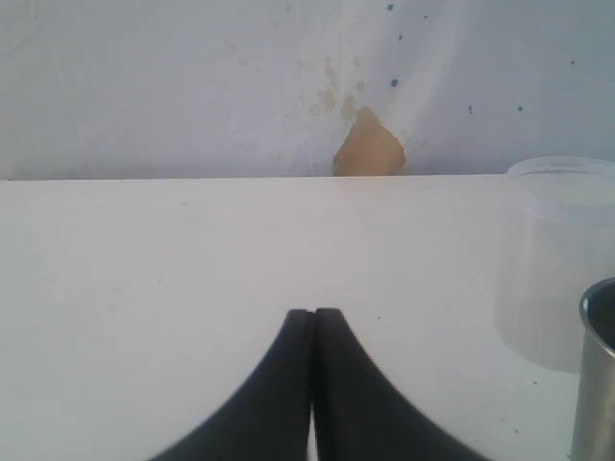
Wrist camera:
### How far apart, point to point, are pixel (422, 366) and the frosted cup at (556, 259) (mm)? Roughly is fine. Spell it out.
one hundred twenty-six millimetres

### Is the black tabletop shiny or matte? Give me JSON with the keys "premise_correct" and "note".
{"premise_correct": false, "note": "The tabletop is white, not black."}

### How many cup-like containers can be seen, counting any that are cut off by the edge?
There are two cup-like containers in view.

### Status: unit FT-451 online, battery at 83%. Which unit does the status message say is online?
Unit FT-451

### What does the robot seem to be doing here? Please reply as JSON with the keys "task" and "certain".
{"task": "possibly handling the cup-like containers on the table, though nothing is visibly being grasped", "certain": false}

